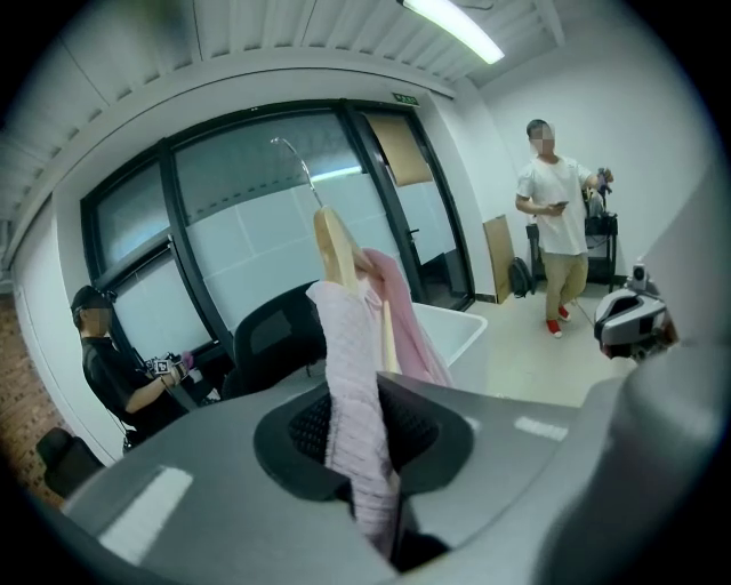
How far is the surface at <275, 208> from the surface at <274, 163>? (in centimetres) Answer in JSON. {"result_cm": 38.6}
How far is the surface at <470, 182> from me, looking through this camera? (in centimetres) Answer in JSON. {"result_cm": 147.1}
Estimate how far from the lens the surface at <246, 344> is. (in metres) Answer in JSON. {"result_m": 0.296}
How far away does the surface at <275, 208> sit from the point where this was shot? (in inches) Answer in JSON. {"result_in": 43.6}
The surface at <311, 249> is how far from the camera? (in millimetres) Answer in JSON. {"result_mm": 1240}
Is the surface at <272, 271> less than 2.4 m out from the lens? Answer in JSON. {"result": true}
